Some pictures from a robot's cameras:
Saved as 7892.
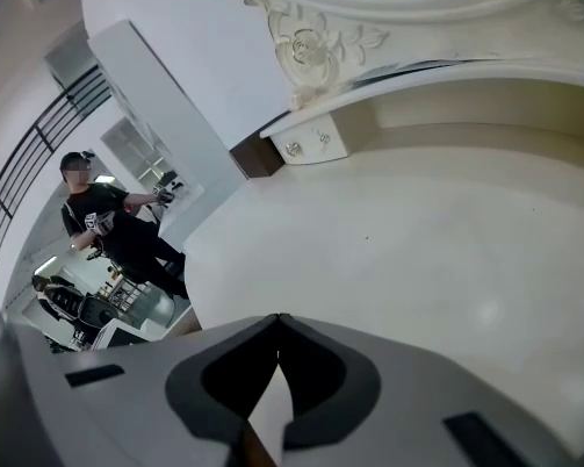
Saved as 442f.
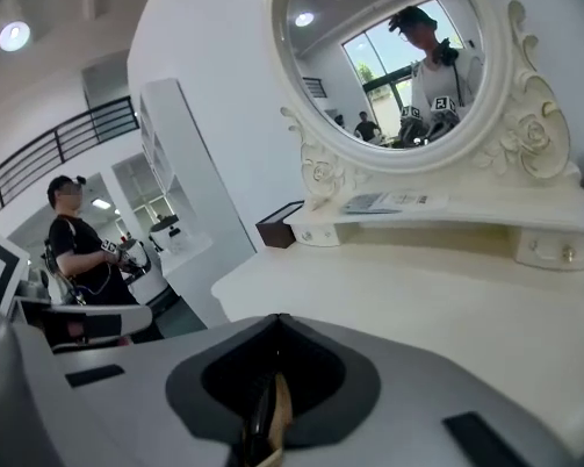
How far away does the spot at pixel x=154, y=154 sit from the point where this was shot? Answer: 1060mm
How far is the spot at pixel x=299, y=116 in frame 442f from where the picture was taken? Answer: 425mm
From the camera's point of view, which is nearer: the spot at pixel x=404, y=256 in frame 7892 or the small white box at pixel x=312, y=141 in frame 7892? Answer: the spot at pixel x=404, y=256 in frame 7892
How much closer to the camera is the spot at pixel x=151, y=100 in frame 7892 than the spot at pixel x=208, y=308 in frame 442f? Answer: 429mm
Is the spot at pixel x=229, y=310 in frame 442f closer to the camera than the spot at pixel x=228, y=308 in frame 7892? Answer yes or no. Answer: no
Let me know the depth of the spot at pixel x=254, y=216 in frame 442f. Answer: 990mm
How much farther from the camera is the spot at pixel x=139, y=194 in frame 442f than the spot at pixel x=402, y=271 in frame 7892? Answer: 2242mm
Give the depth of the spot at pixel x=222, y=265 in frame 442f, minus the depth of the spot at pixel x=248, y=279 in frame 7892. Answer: 876mm
